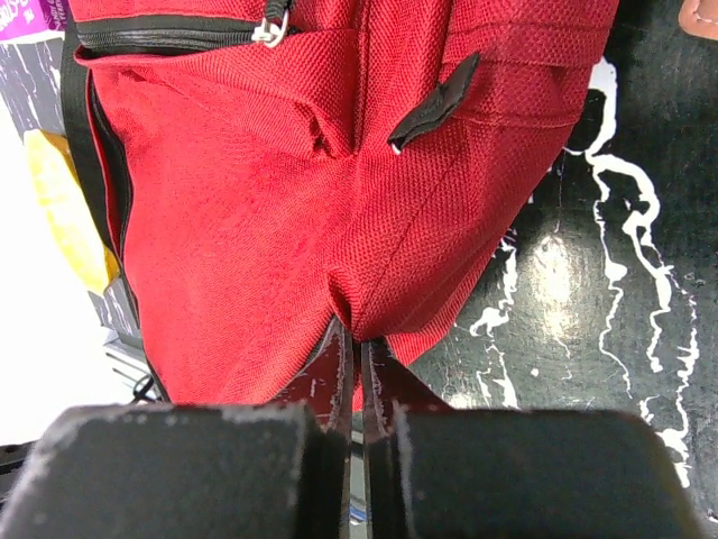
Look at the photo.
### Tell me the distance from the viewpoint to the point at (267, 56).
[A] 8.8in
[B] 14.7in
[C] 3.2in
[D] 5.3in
D

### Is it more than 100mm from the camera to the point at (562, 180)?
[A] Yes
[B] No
A

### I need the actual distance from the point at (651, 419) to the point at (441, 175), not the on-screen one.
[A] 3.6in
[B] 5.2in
B

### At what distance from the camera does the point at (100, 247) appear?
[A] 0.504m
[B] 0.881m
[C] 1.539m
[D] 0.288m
A

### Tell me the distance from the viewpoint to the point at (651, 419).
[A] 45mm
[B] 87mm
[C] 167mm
C

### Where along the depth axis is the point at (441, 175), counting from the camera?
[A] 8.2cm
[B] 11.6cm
B

